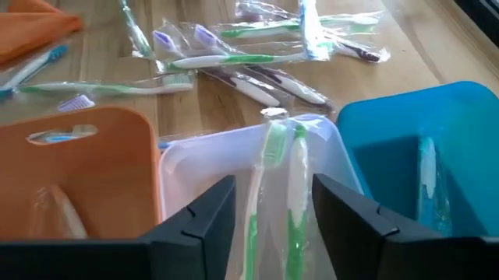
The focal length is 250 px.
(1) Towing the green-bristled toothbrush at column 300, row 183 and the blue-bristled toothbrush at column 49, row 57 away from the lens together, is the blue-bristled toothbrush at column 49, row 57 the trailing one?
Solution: No.
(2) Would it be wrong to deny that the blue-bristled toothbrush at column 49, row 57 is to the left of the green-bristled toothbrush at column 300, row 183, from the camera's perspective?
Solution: Yes.
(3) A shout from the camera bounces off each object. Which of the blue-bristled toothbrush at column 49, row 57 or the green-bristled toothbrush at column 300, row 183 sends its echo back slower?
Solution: The blue-bristled toothbrush.
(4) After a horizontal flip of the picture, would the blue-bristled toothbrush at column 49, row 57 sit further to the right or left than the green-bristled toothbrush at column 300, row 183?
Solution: Right.
